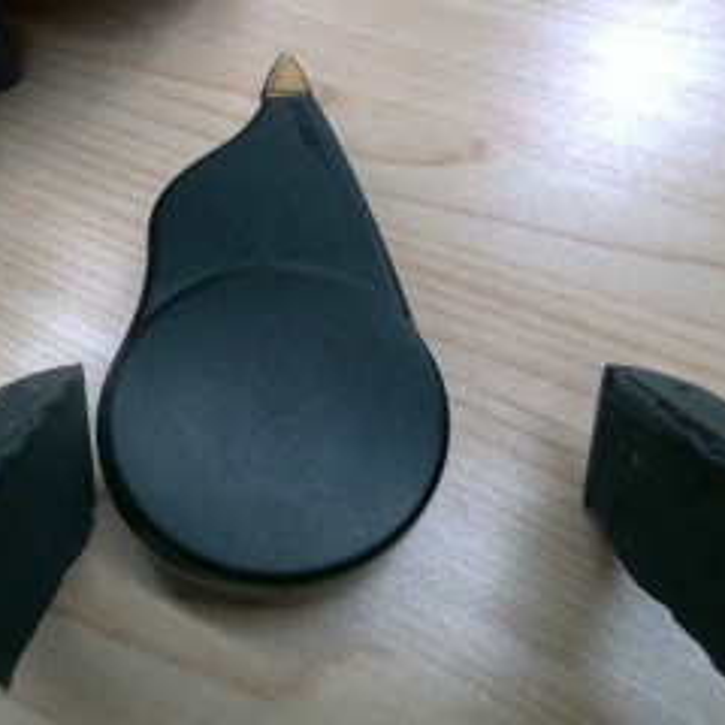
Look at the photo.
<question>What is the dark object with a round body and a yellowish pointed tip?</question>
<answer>It looks like a correction tape dispenser.</answer>
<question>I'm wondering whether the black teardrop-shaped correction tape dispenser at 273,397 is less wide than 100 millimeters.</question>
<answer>yep</answer>
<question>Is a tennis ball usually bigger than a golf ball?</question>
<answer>Yes, a tennis ball is bigger than a golf ball.</answer>
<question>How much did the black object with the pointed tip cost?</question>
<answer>Can't tell from the photo.</answer>
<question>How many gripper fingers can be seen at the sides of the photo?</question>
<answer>There are two gripper fingers, one on each side.</answer>
